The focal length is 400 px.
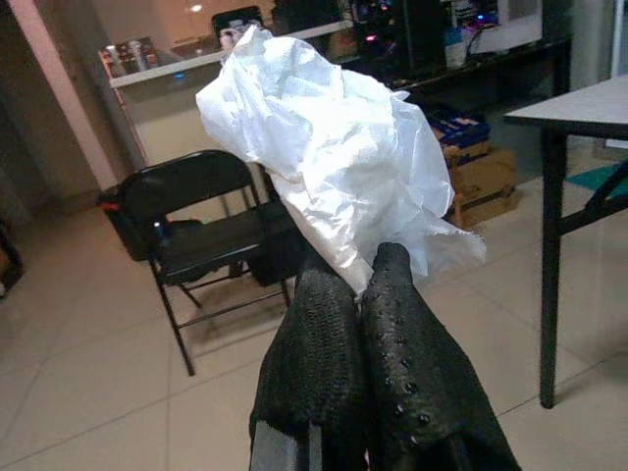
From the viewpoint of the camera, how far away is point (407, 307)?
0.231ft

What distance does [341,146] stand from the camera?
0.293 feet

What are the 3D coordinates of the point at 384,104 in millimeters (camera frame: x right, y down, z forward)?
(18, -33, 99)

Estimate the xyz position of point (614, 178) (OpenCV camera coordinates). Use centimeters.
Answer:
(56.7, -10.8, 74.0)

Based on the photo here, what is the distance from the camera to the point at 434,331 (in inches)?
2.58

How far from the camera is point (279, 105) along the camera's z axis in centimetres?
9.3

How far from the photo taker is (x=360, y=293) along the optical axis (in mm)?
82

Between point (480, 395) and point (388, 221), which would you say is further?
point (388, 221)

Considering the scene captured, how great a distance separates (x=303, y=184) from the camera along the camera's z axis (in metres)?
0.091

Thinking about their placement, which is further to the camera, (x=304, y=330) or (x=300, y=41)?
(x=300, y=41)

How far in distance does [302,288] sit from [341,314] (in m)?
0.014

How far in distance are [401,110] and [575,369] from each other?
1160 millimetres

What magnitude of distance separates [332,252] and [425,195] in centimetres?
3.5

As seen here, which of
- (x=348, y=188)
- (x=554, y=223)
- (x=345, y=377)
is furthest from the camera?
(x=554, y=223)

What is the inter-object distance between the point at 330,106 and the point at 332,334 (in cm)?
5.7

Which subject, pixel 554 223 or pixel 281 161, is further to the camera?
pixel 554 223

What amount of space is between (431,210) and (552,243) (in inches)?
32.36

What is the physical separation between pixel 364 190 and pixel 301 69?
0.118ft

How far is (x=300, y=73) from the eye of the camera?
9.9 cm

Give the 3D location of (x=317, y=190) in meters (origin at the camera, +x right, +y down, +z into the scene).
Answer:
(0.001, -0.010, 0.087)

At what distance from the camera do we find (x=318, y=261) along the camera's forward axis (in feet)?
0.299

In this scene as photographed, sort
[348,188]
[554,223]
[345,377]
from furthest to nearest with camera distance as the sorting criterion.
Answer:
[554,223] → [348,188] → [345,377]

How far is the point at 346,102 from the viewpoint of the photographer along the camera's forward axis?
0.319 feet
